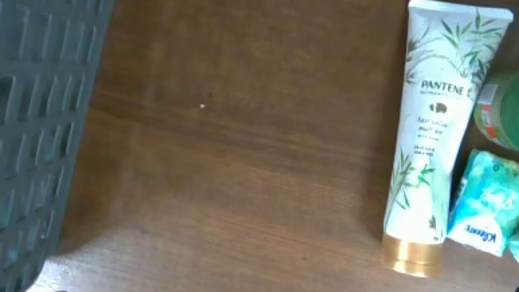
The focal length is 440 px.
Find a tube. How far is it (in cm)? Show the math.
Position in the image: (457, 31)
Edge pixels: (428, 276), (461, 6)
Size in the image = √((461 - 428)² + (276 - 6)²) = 272 px
Real size ≈ 21.0 cm
Depth = focal length · real size / size in the image = 440 · 21.0 / 272 = 34.0 cm
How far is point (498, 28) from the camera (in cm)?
32.4
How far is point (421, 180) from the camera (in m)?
0.33
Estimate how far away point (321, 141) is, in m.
0.37
